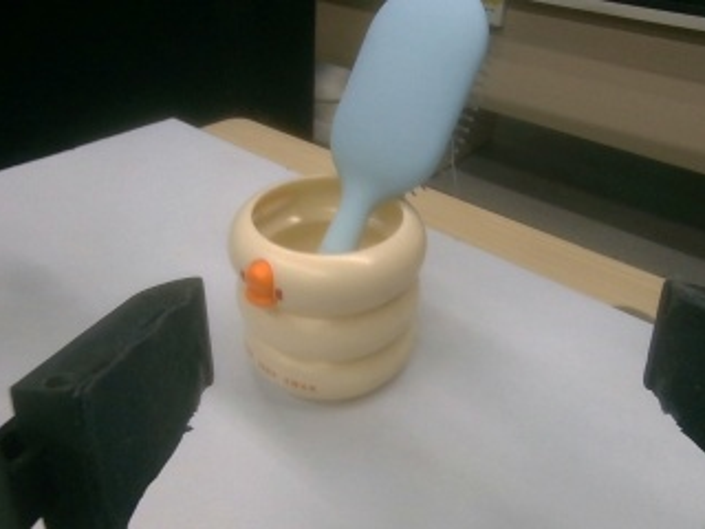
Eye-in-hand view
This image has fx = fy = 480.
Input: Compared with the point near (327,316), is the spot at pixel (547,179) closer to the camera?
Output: no
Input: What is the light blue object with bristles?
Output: It is a hairbrush.
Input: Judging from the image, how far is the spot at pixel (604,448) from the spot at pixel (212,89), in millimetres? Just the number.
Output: 1552
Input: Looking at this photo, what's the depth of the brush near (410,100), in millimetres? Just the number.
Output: 237
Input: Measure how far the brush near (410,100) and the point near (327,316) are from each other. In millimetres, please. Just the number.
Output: 114
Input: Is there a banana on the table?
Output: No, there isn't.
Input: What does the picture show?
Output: A light blue hairbrush stands in a cream ringed holder with an orange beak on a white-covered table, between two dark gripper fingers.
